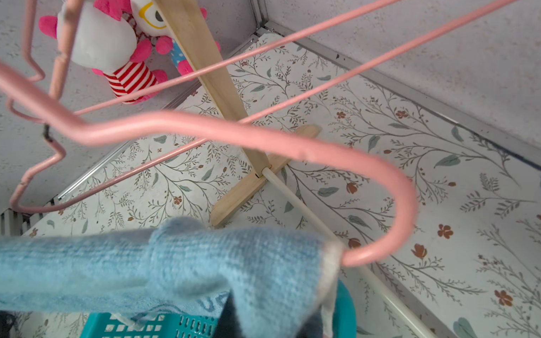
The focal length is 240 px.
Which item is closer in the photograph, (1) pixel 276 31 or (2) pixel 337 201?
(2) pixel 337 201

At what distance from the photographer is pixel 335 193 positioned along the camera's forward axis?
1.187 feet

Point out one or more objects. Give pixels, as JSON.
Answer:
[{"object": "pink wire hanger", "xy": [208, 126]}]

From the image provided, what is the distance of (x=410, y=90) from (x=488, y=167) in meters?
0.16

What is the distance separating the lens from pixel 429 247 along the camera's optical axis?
0.31 metres

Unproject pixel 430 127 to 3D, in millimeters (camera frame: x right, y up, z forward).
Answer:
(244, 60, 374)

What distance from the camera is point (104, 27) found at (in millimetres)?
357

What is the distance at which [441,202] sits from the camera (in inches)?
12.83

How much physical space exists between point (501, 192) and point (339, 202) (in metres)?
0.20

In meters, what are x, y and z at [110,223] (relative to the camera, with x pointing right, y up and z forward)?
(-0.296, -0.092, 0.429)

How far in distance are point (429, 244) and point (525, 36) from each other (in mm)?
256

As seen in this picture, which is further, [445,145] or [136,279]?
[445,145]

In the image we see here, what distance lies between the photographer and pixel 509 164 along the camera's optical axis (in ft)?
1.08

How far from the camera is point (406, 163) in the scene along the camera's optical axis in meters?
0.36

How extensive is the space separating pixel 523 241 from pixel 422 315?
0.14 meters

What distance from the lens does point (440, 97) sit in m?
0.41

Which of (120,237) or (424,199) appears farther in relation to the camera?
(424,199)

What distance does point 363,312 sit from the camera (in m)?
0.29
